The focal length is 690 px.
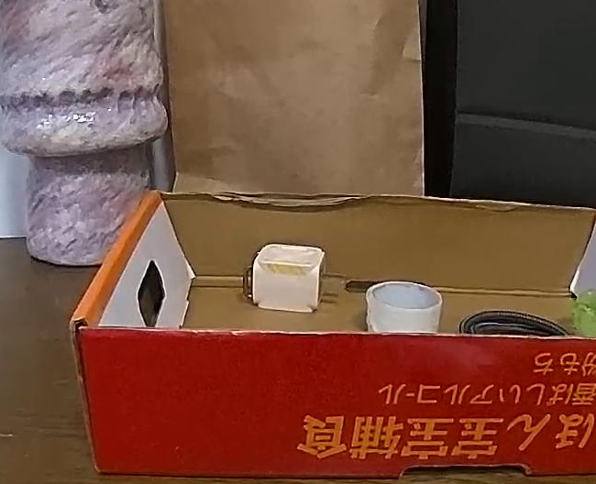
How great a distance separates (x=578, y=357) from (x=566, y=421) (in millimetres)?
31

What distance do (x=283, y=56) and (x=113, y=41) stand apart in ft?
0.435

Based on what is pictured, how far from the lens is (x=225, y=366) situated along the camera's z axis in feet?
0.829

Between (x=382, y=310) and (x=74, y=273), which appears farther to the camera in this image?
(x=74, y=273)

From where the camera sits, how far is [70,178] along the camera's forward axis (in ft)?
1.645

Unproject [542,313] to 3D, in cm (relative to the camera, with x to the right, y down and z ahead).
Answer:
(17.5, 4.5, 46.5)

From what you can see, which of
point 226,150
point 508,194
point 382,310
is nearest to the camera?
point 382,310

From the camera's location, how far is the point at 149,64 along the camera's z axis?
1.660ft

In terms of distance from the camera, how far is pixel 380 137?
53.6 centimetres

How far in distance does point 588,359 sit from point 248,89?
14.10 inches

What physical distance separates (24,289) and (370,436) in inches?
12.35

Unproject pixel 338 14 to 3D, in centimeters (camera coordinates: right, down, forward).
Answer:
(3.6, -18.0, 52.0)

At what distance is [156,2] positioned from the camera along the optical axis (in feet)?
1.823

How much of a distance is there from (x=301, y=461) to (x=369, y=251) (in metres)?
0.231

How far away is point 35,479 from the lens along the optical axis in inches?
10.42

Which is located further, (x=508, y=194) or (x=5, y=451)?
(x=508, y=194)

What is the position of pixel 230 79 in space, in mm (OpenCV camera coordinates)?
(-51, -132, 539)

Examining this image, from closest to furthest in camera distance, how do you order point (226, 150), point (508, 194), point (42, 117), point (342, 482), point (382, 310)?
point (342, 482), point (382, 310), point (42, 117), point (508, 194), point (226, 150)

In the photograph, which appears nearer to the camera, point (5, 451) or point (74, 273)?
point (5, 451)

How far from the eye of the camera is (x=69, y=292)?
0.468m

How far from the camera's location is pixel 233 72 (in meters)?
0.537

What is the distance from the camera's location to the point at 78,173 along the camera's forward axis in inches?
19.71

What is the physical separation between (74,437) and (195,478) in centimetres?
6.7
